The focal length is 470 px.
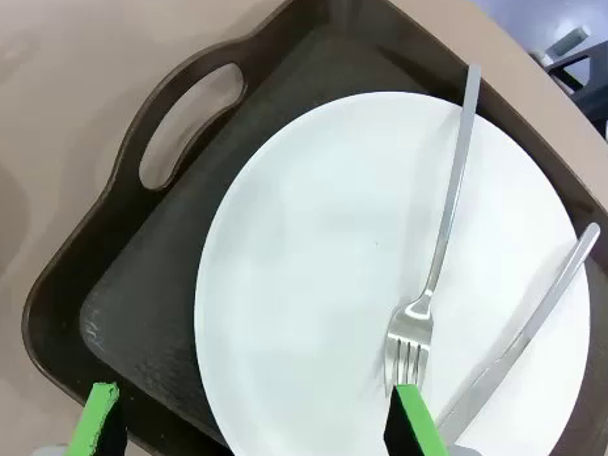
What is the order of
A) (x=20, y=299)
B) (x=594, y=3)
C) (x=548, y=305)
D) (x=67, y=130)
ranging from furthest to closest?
(x=594, y=3), (x=548, y=305), (x=67, y=130), (x=20, y=299)

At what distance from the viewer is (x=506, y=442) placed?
0.831 feet

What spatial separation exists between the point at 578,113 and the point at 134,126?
345 millimetres

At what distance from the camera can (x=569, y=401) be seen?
10.55 inches

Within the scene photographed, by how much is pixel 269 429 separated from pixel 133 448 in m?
0.073

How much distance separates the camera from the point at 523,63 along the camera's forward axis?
0.342 meters

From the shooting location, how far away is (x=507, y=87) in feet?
1.087

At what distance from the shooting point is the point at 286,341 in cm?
23.5

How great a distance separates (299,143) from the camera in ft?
0.814

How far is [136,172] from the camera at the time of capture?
0.224 m

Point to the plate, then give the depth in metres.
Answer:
[311, 279], 0.246 metres

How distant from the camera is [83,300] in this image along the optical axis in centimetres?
22.2

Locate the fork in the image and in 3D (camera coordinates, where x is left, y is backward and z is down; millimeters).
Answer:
(435, 254), at (-75, -266, 15)

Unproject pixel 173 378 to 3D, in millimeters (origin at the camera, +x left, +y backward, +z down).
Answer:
(66, -229, 76)

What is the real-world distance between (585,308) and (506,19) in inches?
55.72

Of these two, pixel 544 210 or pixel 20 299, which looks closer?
pixel 20 299

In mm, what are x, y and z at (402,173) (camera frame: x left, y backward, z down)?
(-57, -271, -32)

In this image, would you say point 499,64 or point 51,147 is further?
point 499,64

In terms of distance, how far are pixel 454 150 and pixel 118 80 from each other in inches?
7.97
